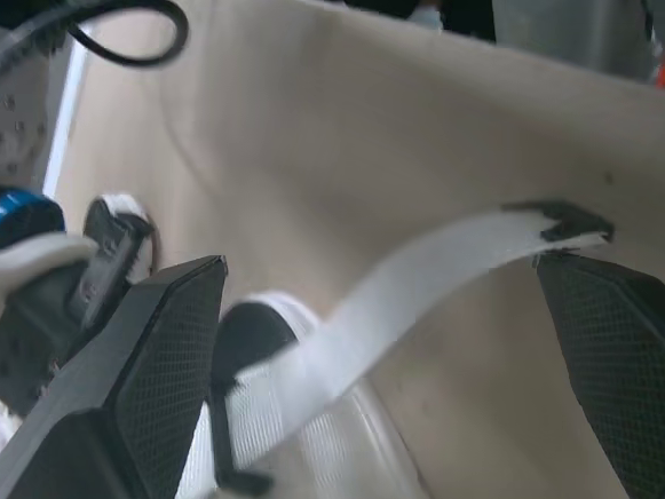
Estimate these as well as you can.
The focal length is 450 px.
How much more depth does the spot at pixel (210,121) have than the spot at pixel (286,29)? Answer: around 2.1 inches
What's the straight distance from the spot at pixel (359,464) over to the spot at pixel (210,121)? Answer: around 8.4 inches
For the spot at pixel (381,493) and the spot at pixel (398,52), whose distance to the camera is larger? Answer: the spot at pixel (398,52)
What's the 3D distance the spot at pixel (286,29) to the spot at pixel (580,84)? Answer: around 6.0 inches
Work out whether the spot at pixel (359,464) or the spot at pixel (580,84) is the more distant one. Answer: the spot at pixel (359,464)
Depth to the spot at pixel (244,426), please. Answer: around 4.9 inches
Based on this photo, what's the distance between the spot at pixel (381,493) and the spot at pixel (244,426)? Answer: around 1.9 inches
